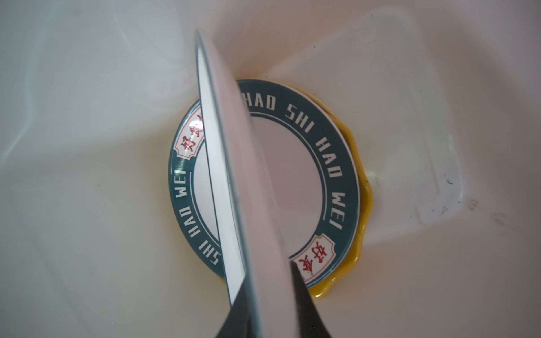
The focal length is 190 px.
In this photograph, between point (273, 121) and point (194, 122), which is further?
point (194, 122)

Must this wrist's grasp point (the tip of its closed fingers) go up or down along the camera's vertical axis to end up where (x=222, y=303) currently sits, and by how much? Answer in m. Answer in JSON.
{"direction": "down", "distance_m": 0.087}

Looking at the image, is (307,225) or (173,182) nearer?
(307,225)

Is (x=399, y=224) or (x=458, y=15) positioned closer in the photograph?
(x=458, y=15)

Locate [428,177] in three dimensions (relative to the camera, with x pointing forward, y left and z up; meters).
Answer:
(0.174, -0.145, -0.010)

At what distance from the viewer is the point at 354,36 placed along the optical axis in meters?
0.16

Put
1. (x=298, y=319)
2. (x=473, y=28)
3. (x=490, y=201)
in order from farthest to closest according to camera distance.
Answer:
1. (x=490, y=201)
2. (x=473, y=28)
3. (x=298, y=319)

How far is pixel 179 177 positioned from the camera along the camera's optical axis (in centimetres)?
19.9

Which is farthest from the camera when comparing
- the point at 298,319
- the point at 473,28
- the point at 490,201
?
the point at 490,201

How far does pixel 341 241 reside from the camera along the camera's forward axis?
0.15 metres

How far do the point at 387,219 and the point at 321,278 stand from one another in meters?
0.09

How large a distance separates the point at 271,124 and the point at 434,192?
162 millimetres

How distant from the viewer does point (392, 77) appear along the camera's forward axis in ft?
0.54

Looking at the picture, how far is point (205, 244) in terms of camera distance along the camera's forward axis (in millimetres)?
202

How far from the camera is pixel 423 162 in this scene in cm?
17.2

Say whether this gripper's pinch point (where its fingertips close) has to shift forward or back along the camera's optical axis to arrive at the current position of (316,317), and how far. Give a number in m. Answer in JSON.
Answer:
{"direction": "back", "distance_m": 0.032}

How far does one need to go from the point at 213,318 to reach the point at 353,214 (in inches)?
6.76

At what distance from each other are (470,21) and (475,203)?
5.45 inches

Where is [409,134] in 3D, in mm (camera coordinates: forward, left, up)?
(170, -125, 26)

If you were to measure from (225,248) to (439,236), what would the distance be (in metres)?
0.21

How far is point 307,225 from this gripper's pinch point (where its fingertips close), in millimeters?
75

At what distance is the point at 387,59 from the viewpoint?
16.1cm

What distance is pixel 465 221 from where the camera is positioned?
175 millimetres

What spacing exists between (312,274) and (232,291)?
0.263 feet

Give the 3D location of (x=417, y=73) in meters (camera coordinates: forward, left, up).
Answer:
(0.158, -0.123, 0.072)

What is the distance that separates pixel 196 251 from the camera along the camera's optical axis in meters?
0.20

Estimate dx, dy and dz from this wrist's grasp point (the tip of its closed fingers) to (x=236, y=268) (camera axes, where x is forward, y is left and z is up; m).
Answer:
(0.091, 0.034, -0.044)
